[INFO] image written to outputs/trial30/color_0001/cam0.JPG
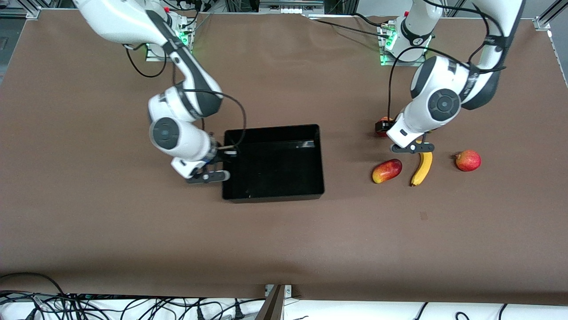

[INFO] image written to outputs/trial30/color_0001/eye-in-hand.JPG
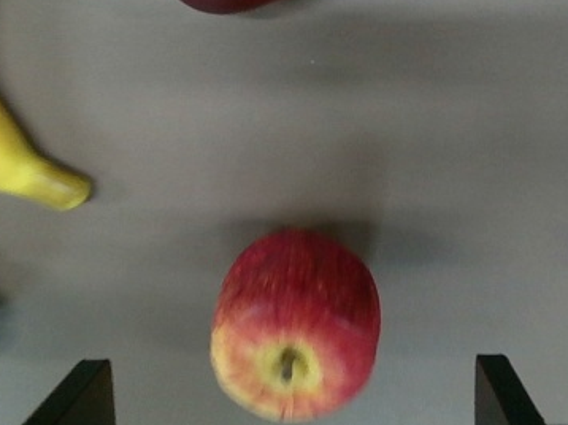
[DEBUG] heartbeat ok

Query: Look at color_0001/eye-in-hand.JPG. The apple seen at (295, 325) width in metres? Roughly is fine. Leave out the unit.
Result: 0.07
